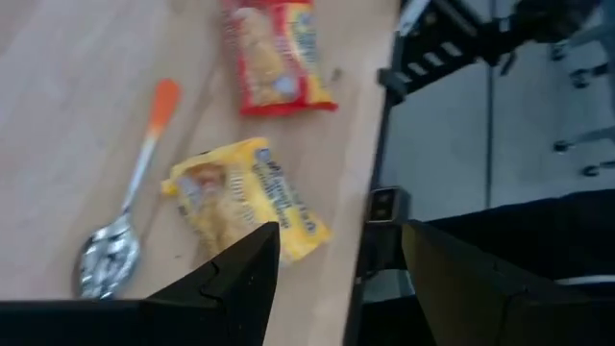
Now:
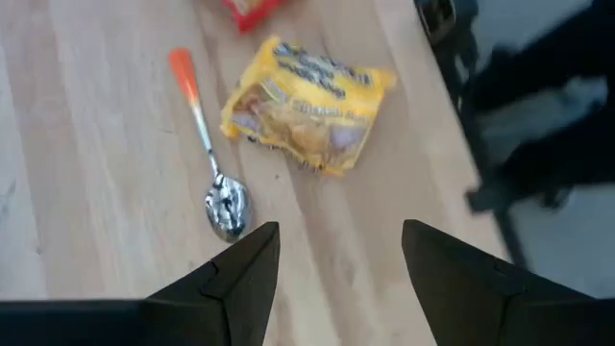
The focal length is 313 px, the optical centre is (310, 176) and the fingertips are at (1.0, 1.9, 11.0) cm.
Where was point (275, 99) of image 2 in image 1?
[231, 192]
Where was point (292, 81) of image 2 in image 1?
[254, 187]
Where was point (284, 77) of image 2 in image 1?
[251, 180]
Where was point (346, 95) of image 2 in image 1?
[288, 228]
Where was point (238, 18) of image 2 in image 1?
[245, 103]
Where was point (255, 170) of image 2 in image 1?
[162, 238]
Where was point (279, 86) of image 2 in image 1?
[241, 184]
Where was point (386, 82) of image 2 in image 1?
[324, 237]
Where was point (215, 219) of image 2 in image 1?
[84, 277]
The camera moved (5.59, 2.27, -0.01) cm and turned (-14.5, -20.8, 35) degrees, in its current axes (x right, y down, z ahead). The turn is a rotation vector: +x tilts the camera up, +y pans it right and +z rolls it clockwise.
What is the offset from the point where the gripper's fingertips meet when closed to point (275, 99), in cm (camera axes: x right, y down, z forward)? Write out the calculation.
Match in image 1: (231, 192)
Lens distortion: small
Without the rotation = (231, 192) rotated by (14.5, 20.8, -35) degrees = (339, 125)
Disparity in x = 339 - 275 = 64 px
Pixels from centre = 339 - 310 = 29 px
Depth = (focal length * move right - pixels from centre * move ahead) / disparity = (313 * 5.59 - 29 * (-0.01)) / 64 = (1749.67 - (-0.29)) / 64 = 1749.96 / 64 = 27.3 cm
Right of the camera = (x - centre x) * depth / focal length = (275 - 310) * 27.3 / 313 = -3.1 cm
Down from the camera = (y - centre y) * depth / focal length = (99 - 176) * 27.3 / 313 = -6.7 cm
From the fingertips = (right, down, depth) - fingertips = (-3.1, -6.7, 27.3) - (1.0, 1.9, 11.0) = (-4.1, -8.6, 16.3) cm
If I closed now, would that point be between the fingertips? no
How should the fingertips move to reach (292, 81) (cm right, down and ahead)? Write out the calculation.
Match in image 1: (254, 187)
Lens distortion: small
Without the rotation = (254, 187) rotated by (14.5, 20.8, -35) degrees = (355, 107)
Disparity in x = 355 - 292 = 63 px
Pixels from centre = 355 - 310 = 45 px
Depth = (focal length * move right - pixels from centre * move ahead) / disparity = (313 * 5.59 - 45 * (-0.01)) / 63 = (1749.67 - (-0.45)) / 63 = 1750.12 / 63 = 27.8 cm
Right of the camera = (x - centre x) * depth / focal length = (292 - 310) * 27.8 / 313 = -1.6 cm
Down from the camera = (y - centre y) * depth / focal length = (81 - 176) * 27.8 / 313 = -8.4 cm
From the fingertips = (right, down, depth) - fingertips = (-1.6, -8.4, 27.8) - (1.0, 1.9, 11.0) = (-2.6, -10.3, 16.8) cm
If I closed now, would that point be between the fingertips? no
